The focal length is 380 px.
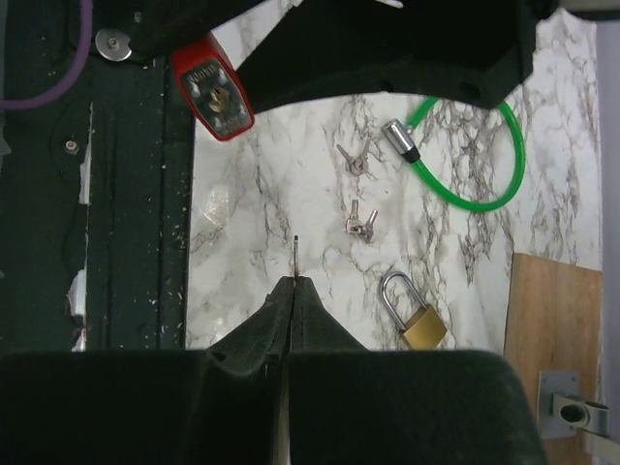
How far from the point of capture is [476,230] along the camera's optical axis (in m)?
0.540

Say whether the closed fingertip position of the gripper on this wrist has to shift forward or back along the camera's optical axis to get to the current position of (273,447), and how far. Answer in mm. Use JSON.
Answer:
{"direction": "back", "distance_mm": 80}

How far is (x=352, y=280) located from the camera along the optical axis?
1.468 ft

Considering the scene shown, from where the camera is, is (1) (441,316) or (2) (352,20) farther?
(1) (441,316)

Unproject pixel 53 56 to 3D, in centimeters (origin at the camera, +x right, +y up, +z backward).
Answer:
(-22.3, 15.3, -32.3)

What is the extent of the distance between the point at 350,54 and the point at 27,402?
0.136m

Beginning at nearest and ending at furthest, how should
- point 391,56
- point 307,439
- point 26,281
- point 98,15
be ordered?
point 307,439, point 391,56, point 26,281, point 98,15

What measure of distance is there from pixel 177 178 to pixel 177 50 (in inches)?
10.53

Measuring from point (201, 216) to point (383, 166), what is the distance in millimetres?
231

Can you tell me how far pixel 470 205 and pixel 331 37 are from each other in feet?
1.445

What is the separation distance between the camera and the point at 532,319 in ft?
1.859

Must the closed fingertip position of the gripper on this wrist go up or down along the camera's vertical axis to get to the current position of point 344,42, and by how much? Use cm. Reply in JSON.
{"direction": "up", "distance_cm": 9.1}

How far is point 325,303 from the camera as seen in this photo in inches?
16.97

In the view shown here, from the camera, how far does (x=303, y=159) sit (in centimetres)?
42.7

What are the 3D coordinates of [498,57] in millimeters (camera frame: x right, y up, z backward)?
(54, 52, -110)

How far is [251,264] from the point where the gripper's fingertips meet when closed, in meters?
0.254

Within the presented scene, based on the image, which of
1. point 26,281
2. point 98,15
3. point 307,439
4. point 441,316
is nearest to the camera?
point 307,439

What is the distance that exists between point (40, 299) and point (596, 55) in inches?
36.36

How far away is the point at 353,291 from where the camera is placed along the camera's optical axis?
448 millimetres

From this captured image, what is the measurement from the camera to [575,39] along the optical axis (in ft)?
2.180

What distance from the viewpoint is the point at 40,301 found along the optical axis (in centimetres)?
31.4

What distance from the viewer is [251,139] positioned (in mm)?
401

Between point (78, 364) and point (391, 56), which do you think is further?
point (391, 56)

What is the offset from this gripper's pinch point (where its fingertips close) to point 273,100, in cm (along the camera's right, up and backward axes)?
(-1.0, 7.4, -0.4)

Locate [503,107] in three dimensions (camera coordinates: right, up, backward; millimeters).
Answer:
(286, 191, -566)

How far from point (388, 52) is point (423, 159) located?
0.395m

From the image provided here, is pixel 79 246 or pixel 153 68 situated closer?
pixel 79 246
